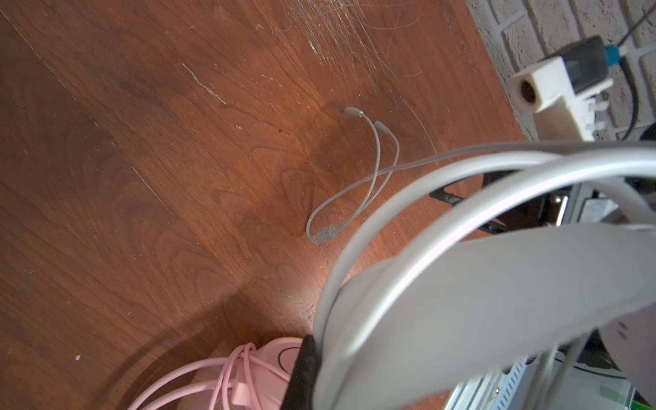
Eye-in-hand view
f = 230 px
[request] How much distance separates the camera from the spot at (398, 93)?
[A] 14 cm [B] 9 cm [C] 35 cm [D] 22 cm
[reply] [C] 35 cm
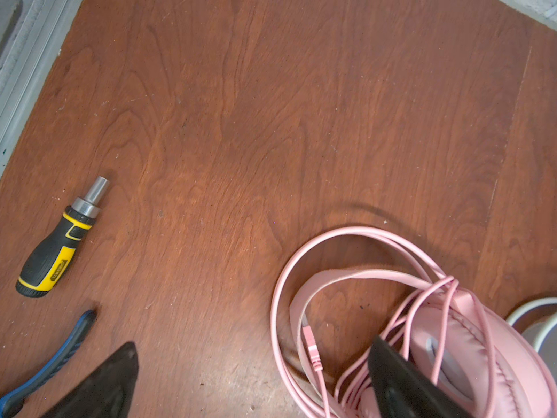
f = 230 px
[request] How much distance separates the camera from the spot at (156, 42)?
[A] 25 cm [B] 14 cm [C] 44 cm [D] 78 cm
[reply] [A] 25 cm
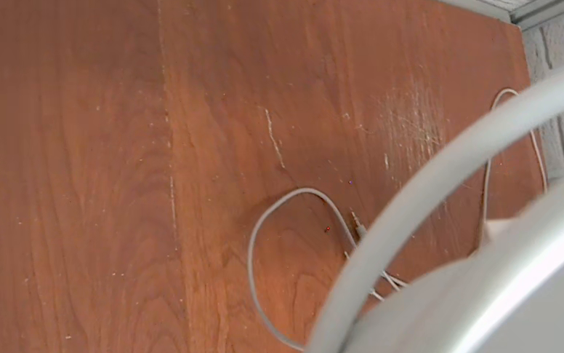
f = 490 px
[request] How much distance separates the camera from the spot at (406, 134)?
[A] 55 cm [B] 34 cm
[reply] [A] 55 cm
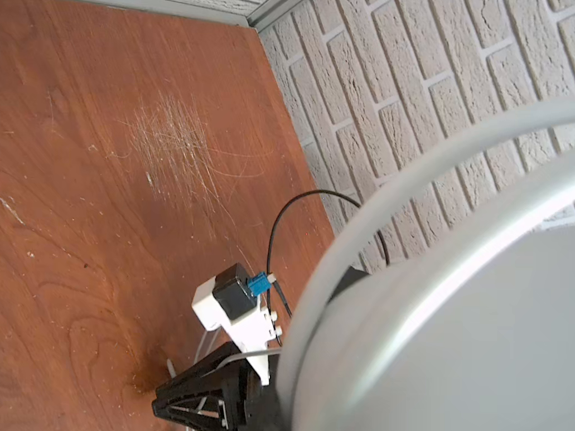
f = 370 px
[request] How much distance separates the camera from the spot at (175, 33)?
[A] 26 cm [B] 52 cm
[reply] [B] 52 cm
